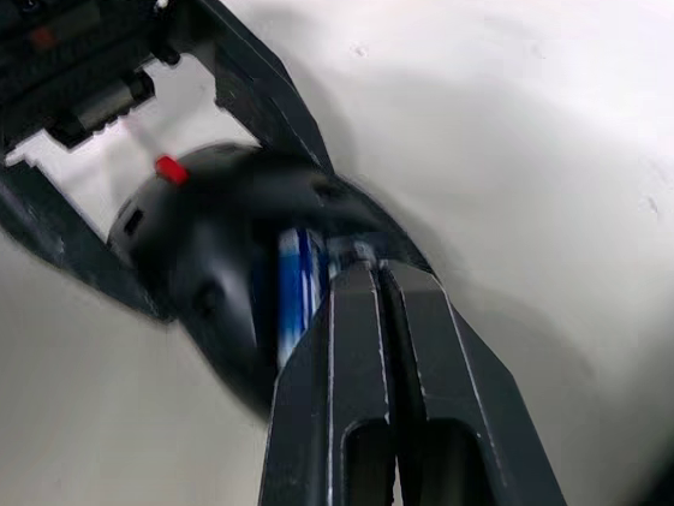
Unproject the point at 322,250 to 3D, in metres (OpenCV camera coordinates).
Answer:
(-0.004, -0.001, 0.115)

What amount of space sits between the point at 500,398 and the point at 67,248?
0.344 ft

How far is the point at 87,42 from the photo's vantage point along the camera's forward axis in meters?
0.128

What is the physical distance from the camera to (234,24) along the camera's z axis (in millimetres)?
139

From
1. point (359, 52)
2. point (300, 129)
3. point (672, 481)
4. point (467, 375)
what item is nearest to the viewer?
point (467, 375)

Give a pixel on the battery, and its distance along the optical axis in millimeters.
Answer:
(297, 293), 109 millimeters

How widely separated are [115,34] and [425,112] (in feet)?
0.355

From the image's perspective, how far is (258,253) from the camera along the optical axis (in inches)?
4.54

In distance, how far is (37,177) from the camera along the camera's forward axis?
0.118 meters

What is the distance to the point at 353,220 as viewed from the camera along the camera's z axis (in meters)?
0.120

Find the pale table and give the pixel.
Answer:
[523, 120]

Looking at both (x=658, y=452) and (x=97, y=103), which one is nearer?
(x=658, y=452)

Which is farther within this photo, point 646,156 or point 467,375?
point 646,156

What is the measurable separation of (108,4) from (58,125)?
0.144 ft

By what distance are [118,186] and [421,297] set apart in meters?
0.146

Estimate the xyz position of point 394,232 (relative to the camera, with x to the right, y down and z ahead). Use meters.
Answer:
(0.015, -0.005, 0.123)

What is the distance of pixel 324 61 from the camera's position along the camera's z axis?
0.680 feet

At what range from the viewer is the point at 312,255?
0.113 meters

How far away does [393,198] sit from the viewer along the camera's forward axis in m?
0.155

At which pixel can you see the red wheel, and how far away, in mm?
(171, 171), 134 mm
